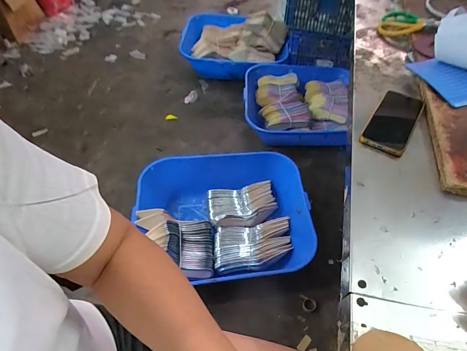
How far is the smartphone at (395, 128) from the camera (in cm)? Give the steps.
Edges: (405, 94), (380, 151)
True span across the line of sight ≈ 10.9 cm
Apparent span = √((405 − 380)² + (151 − 94)²) = 62 px
Focal length ≈ 310 px
Distance from the camera = focal length × true span / apparent span = 310 × 10.9 / 62 = 54.5 cm
